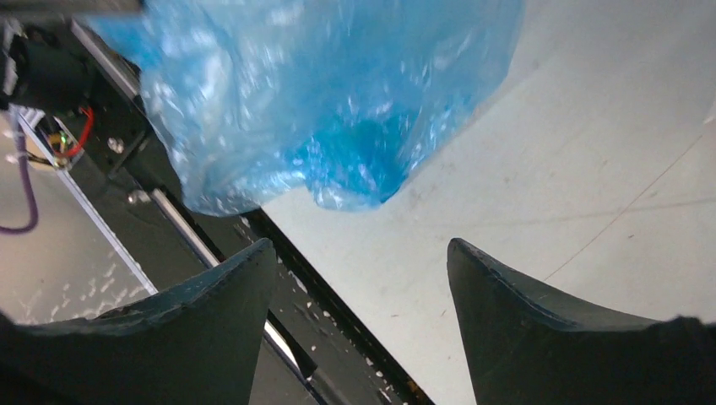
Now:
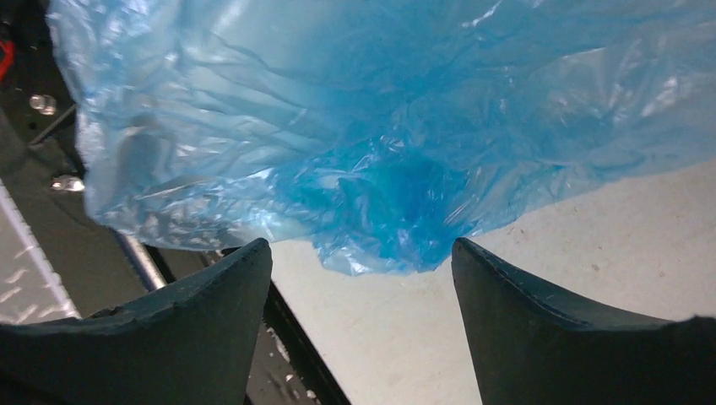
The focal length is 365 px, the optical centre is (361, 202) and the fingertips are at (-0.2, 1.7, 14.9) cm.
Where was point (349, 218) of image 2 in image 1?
[329, 167]
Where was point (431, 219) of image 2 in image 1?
[382, 162]
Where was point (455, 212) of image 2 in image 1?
[398, 155]
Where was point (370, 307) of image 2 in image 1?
[357, 240]
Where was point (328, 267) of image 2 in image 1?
[320, 204]
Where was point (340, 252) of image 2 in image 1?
[327, 192]
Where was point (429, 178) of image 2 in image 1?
[374, 134]
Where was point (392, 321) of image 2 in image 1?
[374, 247]
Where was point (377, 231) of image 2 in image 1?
[348, 173]
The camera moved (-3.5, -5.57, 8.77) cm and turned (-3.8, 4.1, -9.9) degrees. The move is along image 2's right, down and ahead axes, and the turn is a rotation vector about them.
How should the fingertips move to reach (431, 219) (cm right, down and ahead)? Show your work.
In image 1: (382, 162)
Lens distortion: small
With the camera's turn undone = (382, 162) rotated by (3.8, -4.1, 9.9) degrees = (365, 140)
Shift in y = 140 - 219 = -79 px
Pixels from centre = 140 - 202 = -62 px
Depth = (focal length × move down - pixels from centre × move ahead) / shift = (365 × (-5.57) - (-62) × 8.77) / (-79) = (-2033.05 - (-543.74)) / (-79) = -1489.31 / (-79) = 18.9 cm
Right of the camera = (x - centre x) × depth / focal length = (431 - 361) × 18.9 / 365 = 3.6 cm
Down from the camera = (y - centre y) × depth / focal length = (219 - 202) × 18.9 / 365 = 0.9 cm
From the fingertips = (right, down, depth) - fingertips = (3.6, 0.9, 18.9) - (-0.2, 1.7, 14.9) = (3.8, -0.8, 4.0) cm
If I closed now, would that point be between the fingertips? no
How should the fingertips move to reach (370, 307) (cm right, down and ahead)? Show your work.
In image 1: (357, 240)
Lens distortion: small
With the camera's turn undone = (357, 240) rotated by (3.8, -4.1, 9.9) degrees = (327, 212)
Shift in y = 212 - 307 = -95 px
Pixels from centre = 212 - 202 = 10 px
Depth = (focal length × move down - pixels from centre × move ahead) / shift = (365 × (-5.57) - 10 × 8.77) / (-95) = (-2033.05 - 87.7) / (-95) = -2120.75 / (-95) = 22.3 cm
Right of the camera = (x - centre x) × depth / focal length = (370 - 361) × 22.3 / 365 = 0.5 cm
Down from the camera = (y - centre y) × depth / focal length = (307 - 202) × 22.3 / 365 = 6.4 cm
From the fingertips = (right, down, depth) - fingertips = (0.5, 6.4, 22.3) - (-0.2, 1.7, 14.9) = (0.7, 4.7, 7.4) cm
If I closed now, would that point be between the fingertips? no
